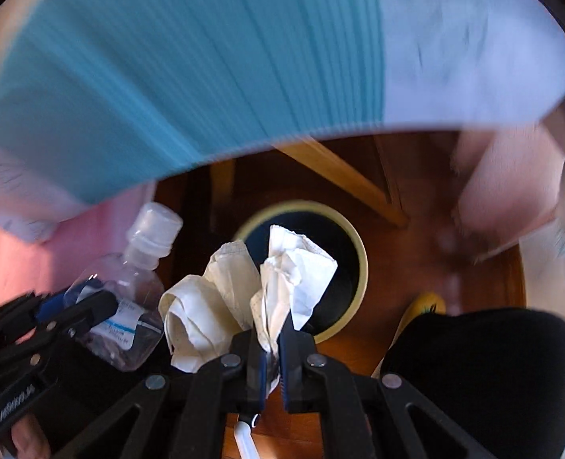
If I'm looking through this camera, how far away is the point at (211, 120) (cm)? 10.7 cm
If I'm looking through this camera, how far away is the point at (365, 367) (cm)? 49.3 cm
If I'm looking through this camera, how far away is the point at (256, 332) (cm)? 8.9 cm
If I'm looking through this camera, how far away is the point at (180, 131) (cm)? 11.1 cm
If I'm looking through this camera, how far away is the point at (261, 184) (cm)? 76.1 cm
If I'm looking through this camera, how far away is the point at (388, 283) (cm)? 55.8 cm
